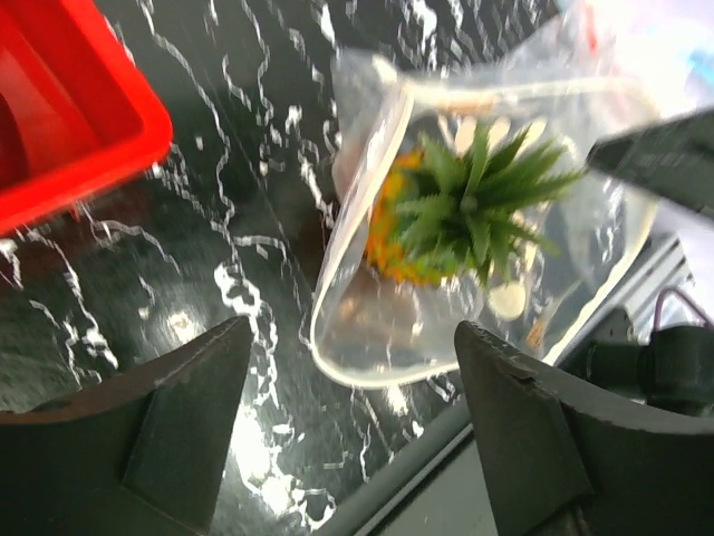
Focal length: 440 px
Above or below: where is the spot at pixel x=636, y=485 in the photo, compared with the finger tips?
below
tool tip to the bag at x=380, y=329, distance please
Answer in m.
0.22 metres
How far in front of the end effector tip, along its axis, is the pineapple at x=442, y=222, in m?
0.10 metres
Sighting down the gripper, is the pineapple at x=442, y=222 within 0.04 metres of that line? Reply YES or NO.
NO
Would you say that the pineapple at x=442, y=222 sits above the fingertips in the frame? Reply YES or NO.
YES
